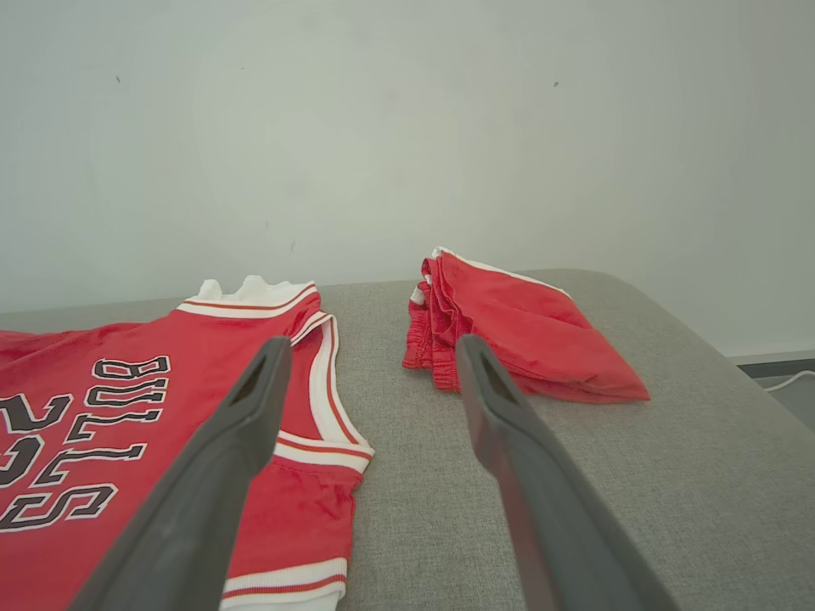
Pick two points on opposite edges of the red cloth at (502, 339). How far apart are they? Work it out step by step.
Actual size ≈ 18.9 cm
Edge pixels: (409, 308), (646, 388)
Size in pixels = √((646 − 409)² + (388 − 308)²) = 250 px
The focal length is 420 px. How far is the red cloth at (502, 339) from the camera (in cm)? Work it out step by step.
Distance from the camera = focal length × actual size / size in pixels = 420 × 18.9 / 250 = 31.8 cm
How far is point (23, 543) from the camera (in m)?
0.223
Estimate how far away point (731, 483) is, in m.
0.252
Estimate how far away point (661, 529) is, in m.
0.229
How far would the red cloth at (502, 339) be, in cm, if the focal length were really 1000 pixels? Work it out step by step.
Distance from the camera = focal length × actual size / size in pixels = 1000 × 18.9 / 250 = 75.6 cm
